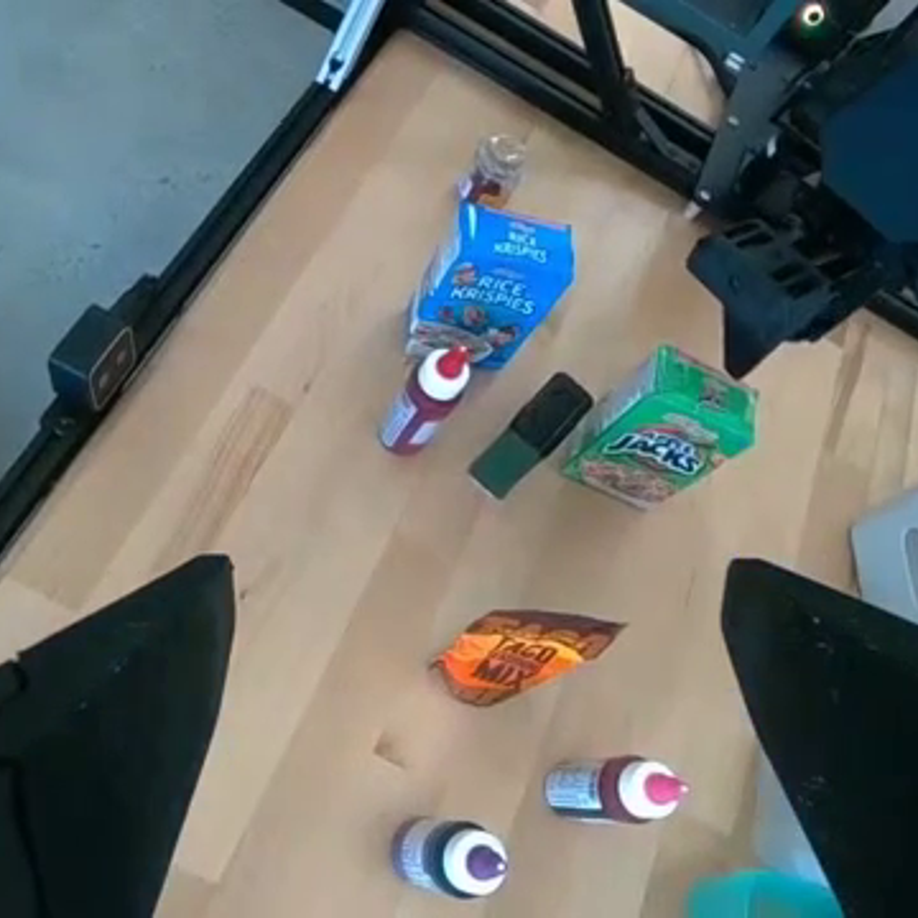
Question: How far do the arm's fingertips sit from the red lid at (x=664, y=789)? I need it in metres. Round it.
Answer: 0.36 m.

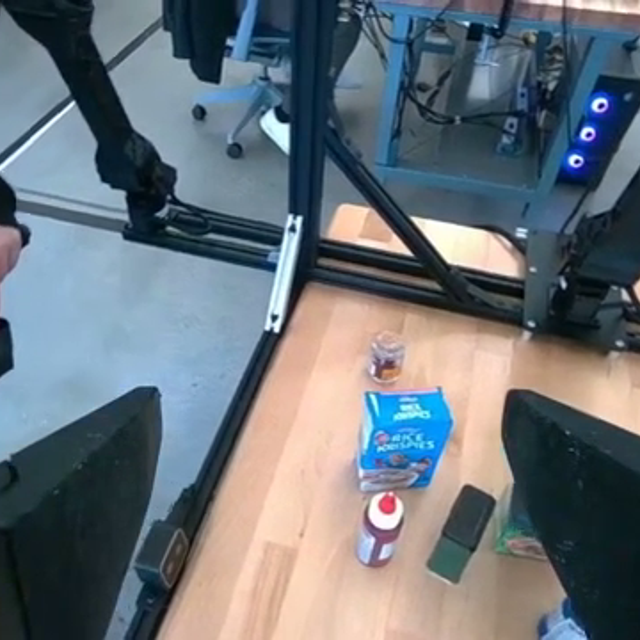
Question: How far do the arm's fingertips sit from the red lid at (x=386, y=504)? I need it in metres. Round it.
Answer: 0.41 m.

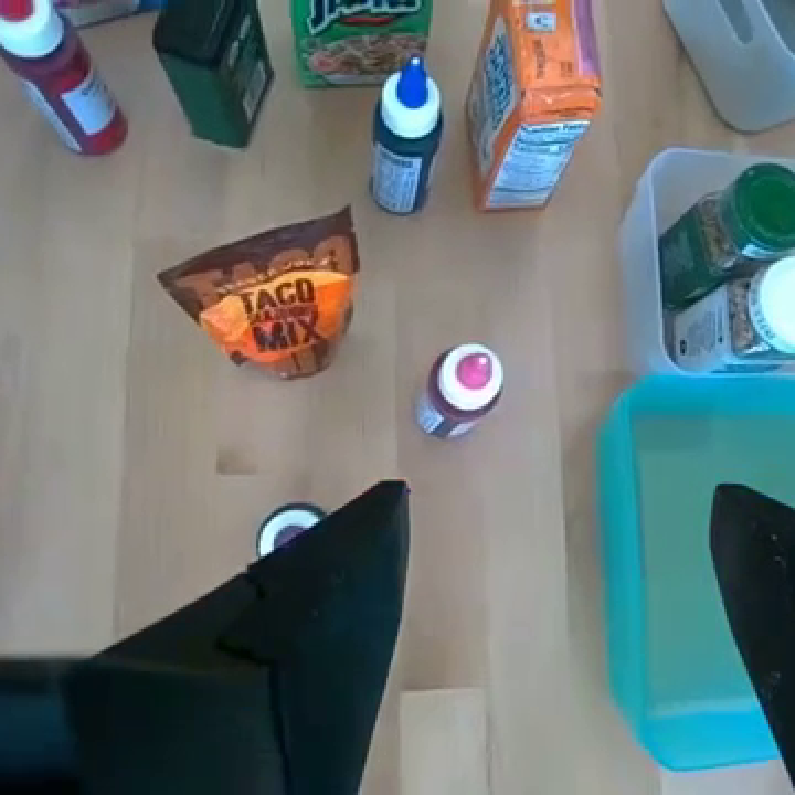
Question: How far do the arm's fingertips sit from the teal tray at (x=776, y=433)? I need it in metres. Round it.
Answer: 0.37 m.

